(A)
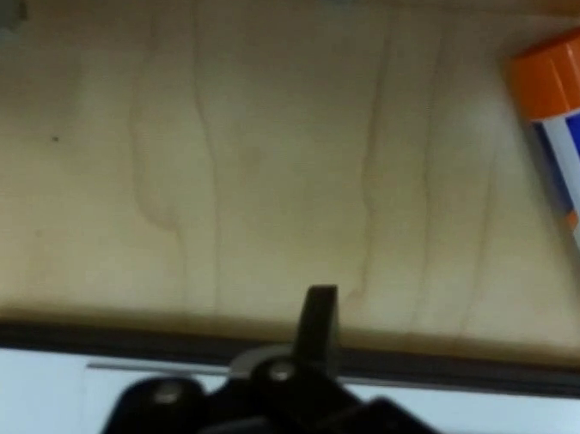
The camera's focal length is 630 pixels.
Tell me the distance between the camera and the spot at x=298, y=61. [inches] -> 6.9
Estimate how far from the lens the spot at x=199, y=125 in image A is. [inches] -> 7.2
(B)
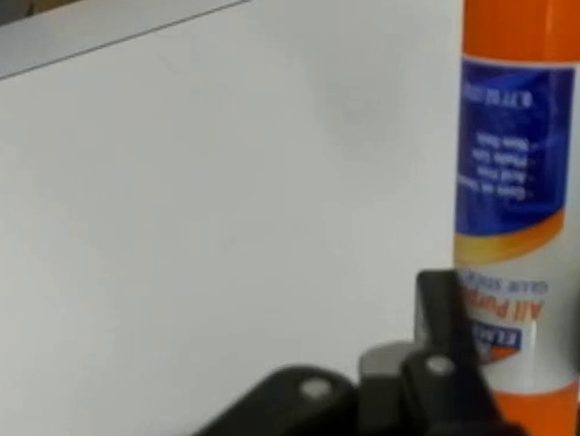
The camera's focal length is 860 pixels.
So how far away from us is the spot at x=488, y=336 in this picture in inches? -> 6.2
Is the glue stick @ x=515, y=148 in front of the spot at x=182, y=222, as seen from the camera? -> Yes.
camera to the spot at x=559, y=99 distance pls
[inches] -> 5.6
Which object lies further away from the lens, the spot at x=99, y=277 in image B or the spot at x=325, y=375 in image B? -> spot at x=99, y=277 in image B
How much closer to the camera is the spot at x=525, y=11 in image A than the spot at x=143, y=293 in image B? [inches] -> 7.1
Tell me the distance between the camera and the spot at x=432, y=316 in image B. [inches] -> 5.8
